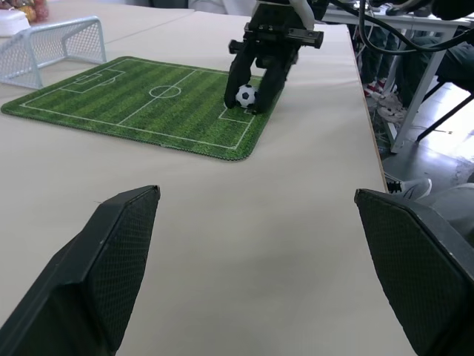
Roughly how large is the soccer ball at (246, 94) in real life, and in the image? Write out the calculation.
Physical size ≈ 2.2 cm
Endpoints: (242, 106), (250, 85)
Apparent size = √((250 − 242)² + (106 − 85)²) = 22 px
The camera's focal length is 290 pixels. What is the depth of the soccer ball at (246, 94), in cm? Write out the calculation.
Depth = focal length × physical size / apparent size = 290 × 2.2 / 22 = 29.0 cm
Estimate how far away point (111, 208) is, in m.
0.074
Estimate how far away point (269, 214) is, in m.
0.172
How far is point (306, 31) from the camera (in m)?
0.266
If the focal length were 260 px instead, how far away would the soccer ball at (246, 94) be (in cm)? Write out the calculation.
Depth = focal length × physical size / apparent size = 260 × 2.2 / 22 = 26.0 cm
